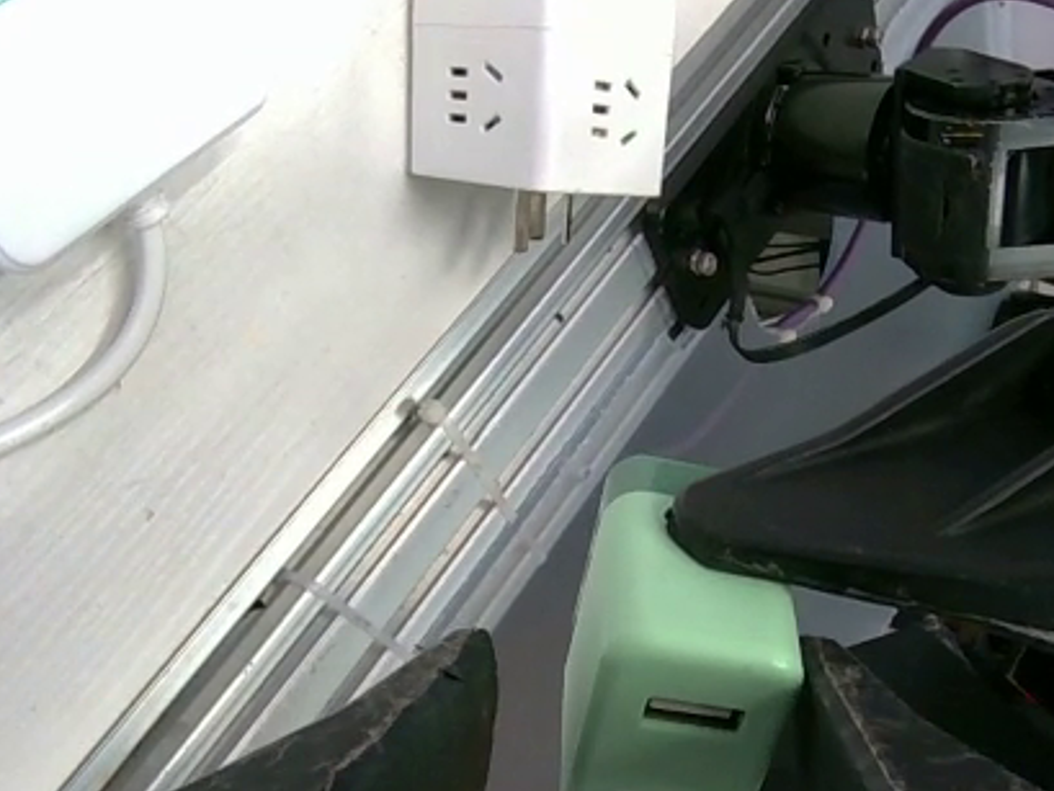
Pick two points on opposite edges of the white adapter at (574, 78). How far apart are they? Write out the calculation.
Physical span ≈ 7.7 cm
Edge pixels: (413, 74), (668, 81)
Span in pixels = √((668 − 413)² + (81 − 74)²) = 255 px
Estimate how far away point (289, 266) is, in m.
0.295
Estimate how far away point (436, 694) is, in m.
0.117
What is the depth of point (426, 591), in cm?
38.4
